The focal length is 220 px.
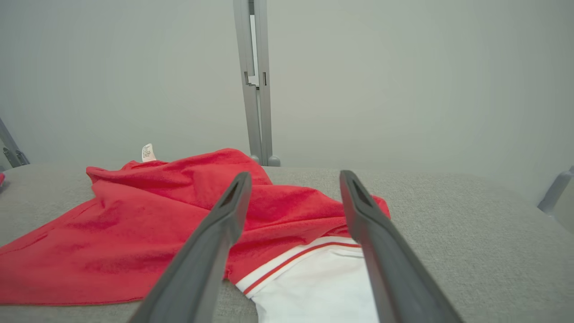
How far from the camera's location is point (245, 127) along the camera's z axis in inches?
27.42

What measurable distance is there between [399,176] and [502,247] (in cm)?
17.5

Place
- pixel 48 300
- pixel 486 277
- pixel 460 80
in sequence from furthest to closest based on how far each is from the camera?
pixel 460 80
pixel 486 277
pixel 48 300

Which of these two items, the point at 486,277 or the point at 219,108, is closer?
the point at 486,277

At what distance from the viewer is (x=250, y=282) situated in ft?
0.658

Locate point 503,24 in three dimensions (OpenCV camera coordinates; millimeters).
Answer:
(518, -327, 499)

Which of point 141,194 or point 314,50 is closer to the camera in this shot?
point 141,194

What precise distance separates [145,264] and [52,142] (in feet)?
3.154

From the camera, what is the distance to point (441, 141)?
65.1 centimetres

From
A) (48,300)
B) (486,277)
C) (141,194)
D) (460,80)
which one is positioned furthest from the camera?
(460,80)

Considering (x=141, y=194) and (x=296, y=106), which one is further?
(x=296, y=106)

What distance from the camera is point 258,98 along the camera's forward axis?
0.655 metres

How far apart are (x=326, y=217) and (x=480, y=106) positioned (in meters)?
0.645

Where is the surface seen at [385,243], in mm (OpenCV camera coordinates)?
(31, 26, 70)

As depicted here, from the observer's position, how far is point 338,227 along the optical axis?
22.9 cm

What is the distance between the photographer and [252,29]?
0.571 metres

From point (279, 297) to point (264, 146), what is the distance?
1.857 feet

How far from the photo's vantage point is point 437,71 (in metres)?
0.565

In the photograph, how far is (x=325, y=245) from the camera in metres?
0.243

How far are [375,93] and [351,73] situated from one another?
0.284ft

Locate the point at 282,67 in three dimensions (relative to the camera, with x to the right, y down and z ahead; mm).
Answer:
(-12, -254, 603)

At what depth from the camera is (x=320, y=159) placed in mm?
723

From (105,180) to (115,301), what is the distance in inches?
8.26
